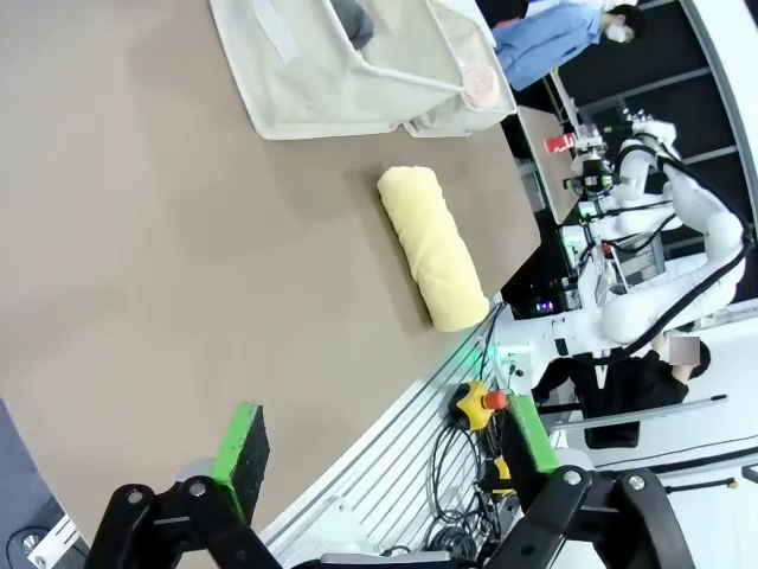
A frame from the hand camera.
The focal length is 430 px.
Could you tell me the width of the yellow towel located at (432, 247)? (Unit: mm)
Close to 74mm.
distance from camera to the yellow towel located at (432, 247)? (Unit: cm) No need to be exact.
It's about 52cm away.
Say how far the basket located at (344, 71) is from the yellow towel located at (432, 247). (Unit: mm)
About 247mm, straight-line.
